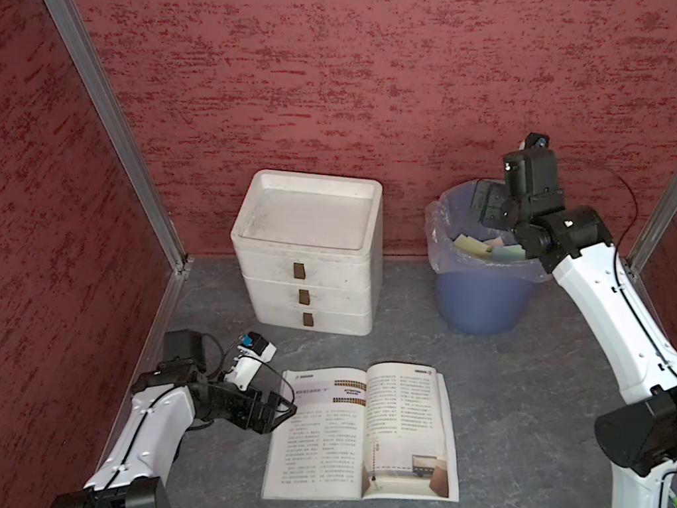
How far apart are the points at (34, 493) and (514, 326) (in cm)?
95.0
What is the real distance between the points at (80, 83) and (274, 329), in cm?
59.3
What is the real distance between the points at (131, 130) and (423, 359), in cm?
77.6
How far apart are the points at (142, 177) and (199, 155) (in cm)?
14.0
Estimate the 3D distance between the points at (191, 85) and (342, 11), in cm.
32.4
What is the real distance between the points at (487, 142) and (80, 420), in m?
0.963
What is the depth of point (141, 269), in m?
1.096
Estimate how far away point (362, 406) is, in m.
0.957
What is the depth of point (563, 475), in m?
0.887
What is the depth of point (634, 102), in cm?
94.5
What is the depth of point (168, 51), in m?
0.872
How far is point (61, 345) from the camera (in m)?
0.828
